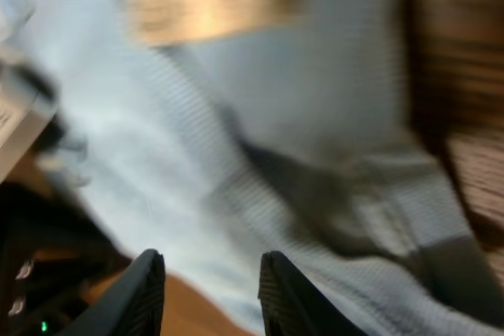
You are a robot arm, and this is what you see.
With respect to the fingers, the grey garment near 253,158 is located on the right.
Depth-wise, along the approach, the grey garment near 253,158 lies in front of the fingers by 4.4 cm.
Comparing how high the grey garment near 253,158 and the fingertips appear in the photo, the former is higher.
